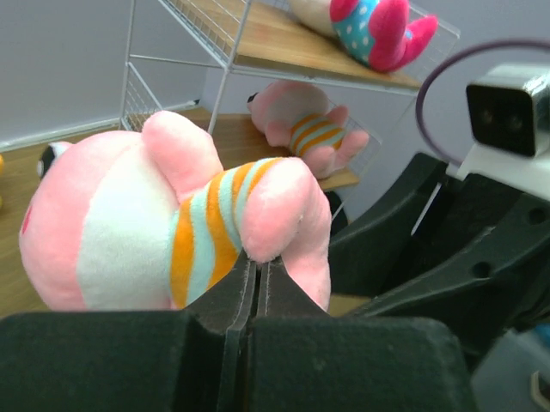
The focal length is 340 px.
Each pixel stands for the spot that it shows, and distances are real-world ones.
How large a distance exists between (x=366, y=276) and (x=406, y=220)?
0.042 meters

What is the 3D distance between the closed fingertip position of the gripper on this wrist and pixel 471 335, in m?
0.108

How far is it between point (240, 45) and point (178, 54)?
0.692m

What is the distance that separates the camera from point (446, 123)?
71.9 centimetres

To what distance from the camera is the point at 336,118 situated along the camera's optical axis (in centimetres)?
48.4

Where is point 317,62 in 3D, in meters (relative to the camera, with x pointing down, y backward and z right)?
(-0.139, -0.316, 0.038)

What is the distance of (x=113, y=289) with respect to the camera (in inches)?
5.35

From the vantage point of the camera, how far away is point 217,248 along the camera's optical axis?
139 mm

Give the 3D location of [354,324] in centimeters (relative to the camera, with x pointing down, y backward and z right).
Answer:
(1.1, -3.3, 0.8)

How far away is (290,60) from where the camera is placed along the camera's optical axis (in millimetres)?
285

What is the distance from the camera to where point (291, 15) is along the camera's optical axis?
16.97 inches

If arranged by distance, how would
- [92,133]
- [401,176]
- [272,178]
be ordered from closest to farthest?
1. [272,178]
2. [401,176]
3. [92,133]

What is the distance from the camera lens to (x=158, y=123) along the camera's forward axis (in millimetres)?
144

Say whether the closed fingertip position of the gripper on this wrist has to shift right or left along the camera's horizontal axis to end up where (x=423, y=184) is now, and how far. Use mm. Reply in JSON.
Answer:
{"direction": "right", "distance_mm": 90}

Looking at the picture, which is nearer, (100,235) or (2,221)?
(100,235)

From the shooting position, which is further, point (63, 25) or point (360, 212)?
point (360, 212)

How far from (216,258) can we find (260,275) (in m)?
0.039

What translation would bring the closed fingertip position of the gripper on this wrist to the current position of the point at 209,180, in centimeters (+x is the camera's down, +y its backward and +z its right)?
(-3.2, -0.7, -2.5)

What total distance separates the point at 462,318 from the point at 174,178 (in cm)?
15.1

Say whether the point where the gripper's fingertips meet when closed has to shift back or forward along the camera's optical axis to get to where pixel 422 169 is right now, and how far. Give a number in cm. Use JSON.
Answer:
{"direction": "forward", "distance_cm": 5.0}

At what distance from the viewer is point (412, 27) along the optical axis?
1.259ft

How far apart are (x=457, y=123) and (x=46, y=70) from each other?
2.682ft

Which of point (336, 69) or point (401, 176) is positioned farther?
point (336, 69)

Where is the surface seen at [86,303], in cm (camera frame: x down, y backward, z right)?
(3.8, -13.5, -7.7)

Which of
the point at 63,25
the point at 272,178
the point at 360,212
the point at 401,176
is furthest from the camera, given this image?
the point at 360,212

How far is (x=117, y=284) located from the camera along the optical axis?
0.136m

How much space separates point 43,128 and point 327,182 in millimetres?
597
